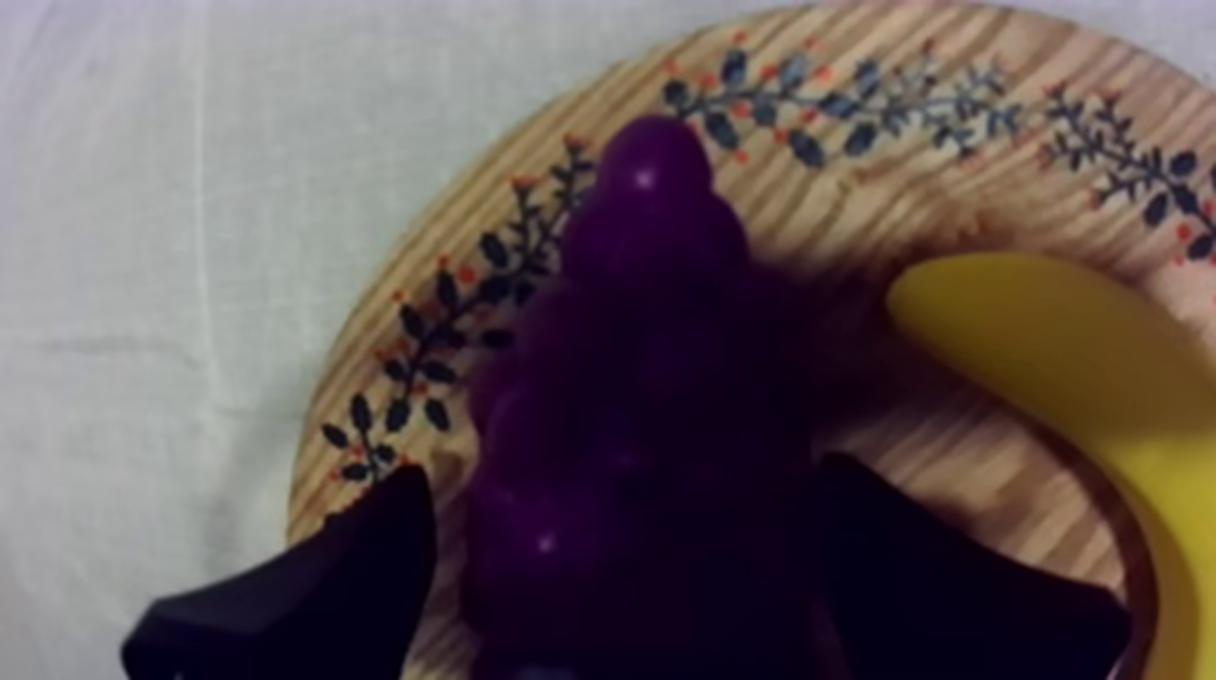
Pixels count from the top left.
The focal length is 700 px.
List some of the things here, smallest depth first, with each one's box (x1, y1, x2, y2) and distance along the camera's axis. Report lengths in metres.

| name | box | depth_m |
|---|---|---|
| yellow banana | [887, 253, 1216, 680] | 0.098 |
| round wooden plate | [288, 4, 1216, 678] | 0.124 |

